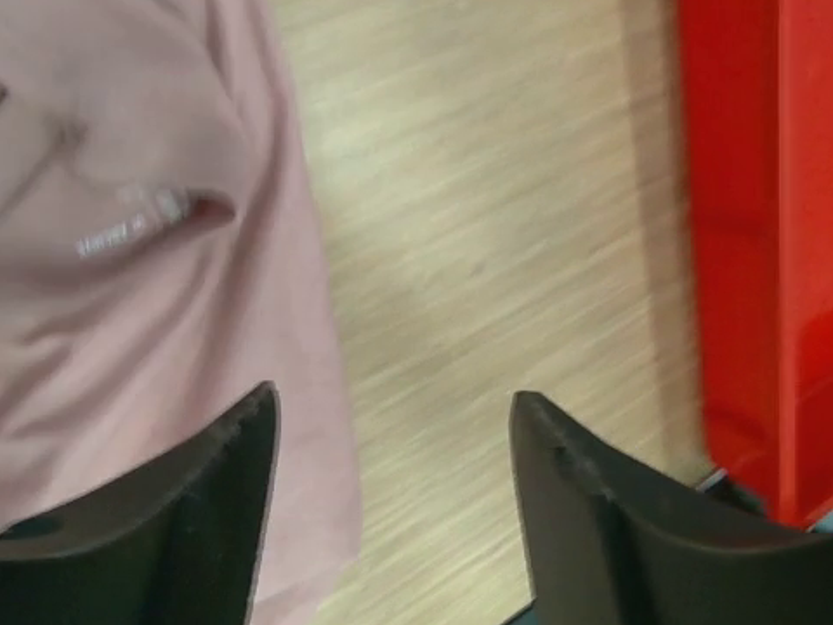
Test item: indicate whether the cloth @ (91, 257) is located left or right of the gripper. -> That's left.
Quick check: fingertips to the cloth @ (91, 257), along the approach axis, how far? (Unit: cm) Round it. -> Roughly 11 centimeters ahead of the tips.
